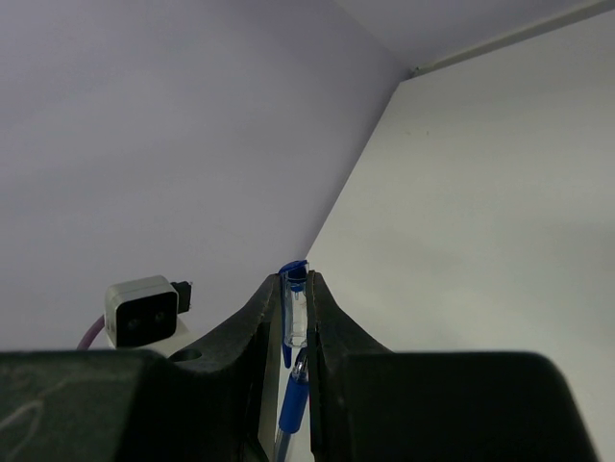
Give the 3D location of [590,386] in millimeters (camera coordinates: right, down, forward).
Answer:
(199, 108, 266)

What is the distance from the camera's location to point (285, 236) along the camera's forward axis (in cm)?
75.0

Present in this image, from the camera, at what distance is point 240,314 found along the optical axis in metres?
0.103

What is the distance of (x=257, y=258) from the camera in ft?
2.414

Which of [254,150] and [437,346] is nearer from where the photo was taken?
[437,346]

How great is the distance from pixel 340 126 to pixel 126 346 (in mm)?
605

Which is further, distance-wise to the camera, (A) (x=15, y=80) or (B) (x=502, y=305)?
(A) (x=15, y=80)

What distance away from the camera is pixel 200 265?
70.0cm

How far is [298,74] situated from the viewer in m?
0.708

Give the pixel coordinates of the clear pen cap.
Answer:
[296, 313]

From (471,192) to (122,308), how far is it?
0.394 m

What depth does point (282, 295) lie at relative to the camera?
140 mm

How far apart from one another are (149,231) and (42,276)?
0.178m

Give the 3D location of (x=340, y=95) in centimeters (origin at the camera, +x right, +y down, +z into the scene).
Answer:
(6.1, -27.0, 74.4)

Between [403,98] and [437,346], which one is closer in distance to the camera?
[437,346]

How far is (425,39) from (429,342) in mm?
544

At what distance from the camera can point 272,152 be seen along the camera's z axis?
0.714 m

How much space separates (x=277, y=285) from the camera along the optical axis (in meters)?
0.132
